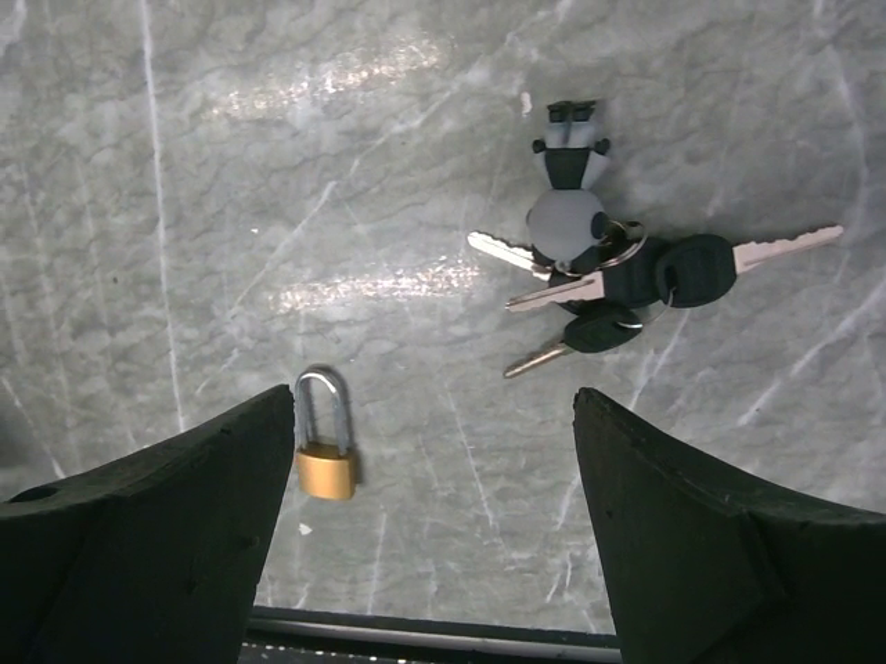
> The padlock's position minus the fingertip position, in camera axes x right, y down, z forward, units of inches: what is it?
-2.3, 2.1, 5.1
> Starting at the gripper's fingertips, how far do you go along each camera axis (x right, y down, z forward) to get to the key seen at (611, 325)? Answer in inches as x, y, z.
2.6, -0.8, 2.3
